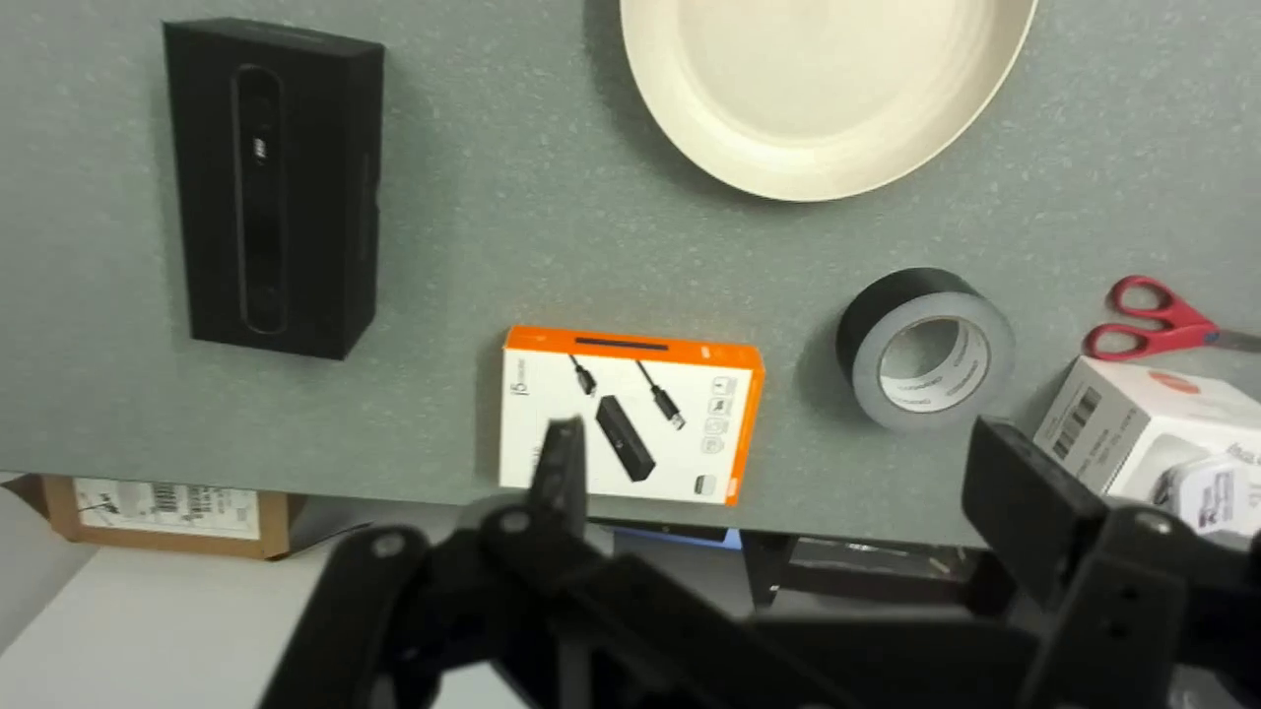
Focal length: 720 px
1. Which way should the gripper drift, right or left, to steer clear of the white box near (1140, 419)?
left
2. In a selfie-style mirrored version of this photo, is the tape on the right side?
no
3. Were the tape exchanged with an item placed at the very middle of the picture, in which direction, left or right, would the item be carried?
right
